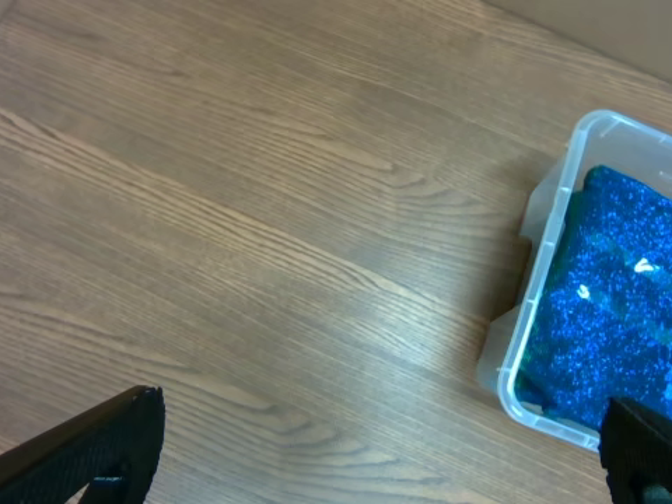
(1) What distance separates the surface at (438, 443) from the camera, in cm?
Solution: 44.2
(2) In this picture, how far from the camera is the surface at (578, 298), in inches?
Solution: 13.7
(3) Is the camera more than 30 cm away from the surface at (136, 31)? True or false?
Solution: true
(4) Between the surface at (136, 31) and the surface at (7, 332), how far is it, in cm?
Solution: 35.3
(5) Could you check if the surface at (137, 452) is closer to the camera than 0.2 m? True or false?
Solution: true
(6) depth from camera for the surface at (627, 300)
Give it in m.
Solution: 0.346
